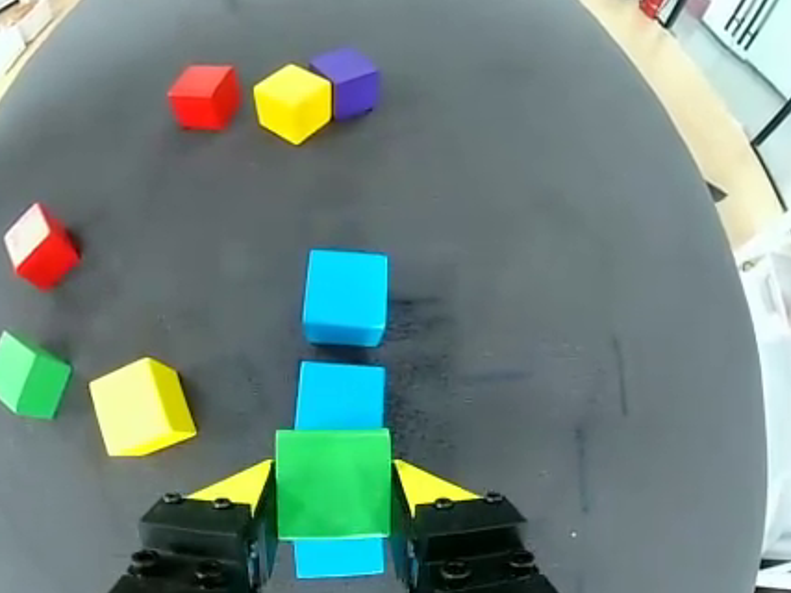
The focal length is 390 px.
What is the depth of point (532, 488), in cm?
15.1
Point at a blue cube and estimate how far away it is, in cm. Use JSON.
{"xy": [345, 308], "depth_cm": 14.3}
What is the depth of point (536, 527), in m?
0.145
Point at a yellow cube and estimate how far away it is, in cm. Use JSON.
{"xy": [291, 97], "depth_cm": 17.6}
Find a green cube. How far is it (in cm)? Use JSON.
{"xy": [332, 475], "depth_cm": 9.6}
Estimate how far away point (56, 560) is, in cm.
12.8
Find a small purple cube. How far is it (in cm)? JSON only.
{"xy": [349, 69], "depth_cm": 18.5}
